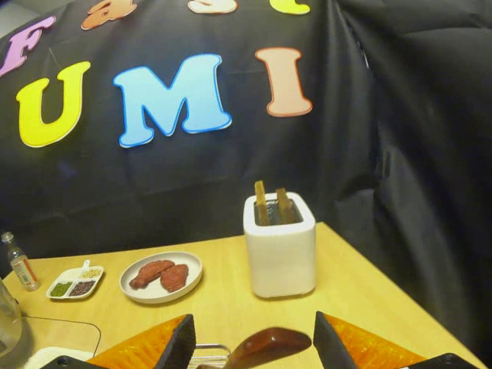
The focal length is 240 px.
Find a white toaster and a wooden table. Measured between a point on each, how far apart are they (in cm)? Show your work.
White toaster: at (280, 246), depth: about 36.5 cm
Wooden table: at (395, 318), depth: about 31.1 cm
Difference across the image: about 23.1 cm
Depth difference = 36.5 - 31.1 = 5.4 cm
Distance = sqrt(difference across the image^2 + depth difference^2) = sqrt(23.1^2 + 5.4^2) = 23.7 cm
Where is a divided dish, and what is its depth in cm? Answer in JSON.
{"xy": [75, 285], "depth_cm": 49.2}
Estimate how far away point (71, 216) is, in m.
0.666
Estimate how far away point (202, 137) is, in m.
0.705
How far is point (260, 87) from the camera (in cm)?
69.4
